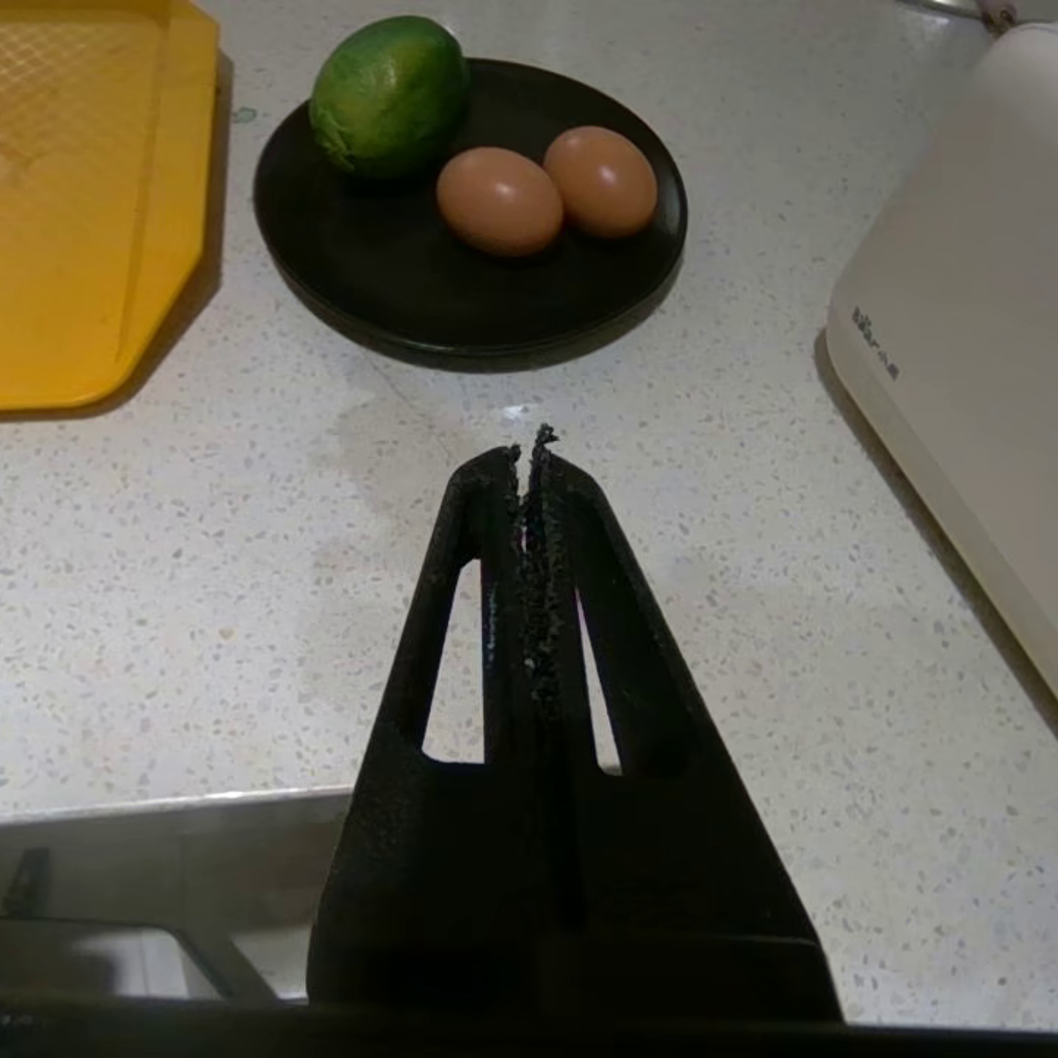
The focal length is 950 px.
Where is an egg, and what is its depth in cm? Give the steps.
Pixel: (500, 203)
Edges: (437, 202), (560, 202)
Size in the image = 560 - 437 = 123 px
Real size ≈ 5.5 cm
Distance = focal length * real size / size in the image = 950 * 5.5 / 123 = 42.5 cm
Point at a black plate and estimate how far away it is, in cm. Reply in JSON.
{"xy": [454, 306], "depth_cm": 42.2}
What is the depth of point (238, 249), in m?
0.44
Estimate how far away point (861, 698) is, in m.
0.35
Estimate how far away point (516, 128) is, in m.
0.48
